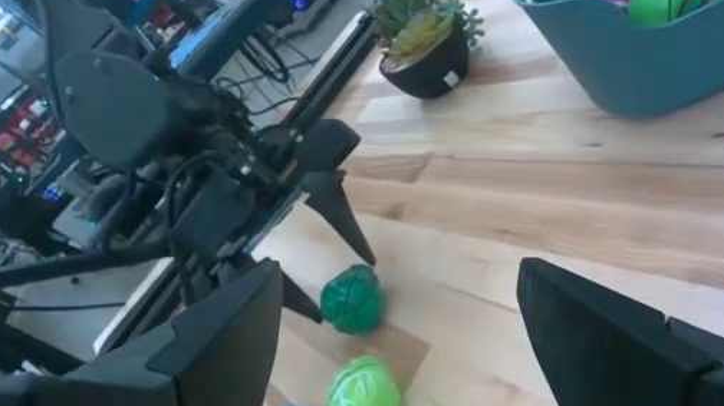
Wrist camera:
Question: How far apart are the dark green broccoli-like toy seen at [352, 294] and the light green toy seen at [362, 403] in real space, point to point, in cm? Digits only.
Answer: 8.9

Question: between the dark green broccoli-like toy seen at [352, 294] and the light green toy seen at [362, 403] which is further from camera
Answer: dark green broccoli-like toy

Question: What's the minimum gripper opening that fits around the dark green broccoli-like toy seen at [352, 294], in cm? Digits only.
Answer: 4.8

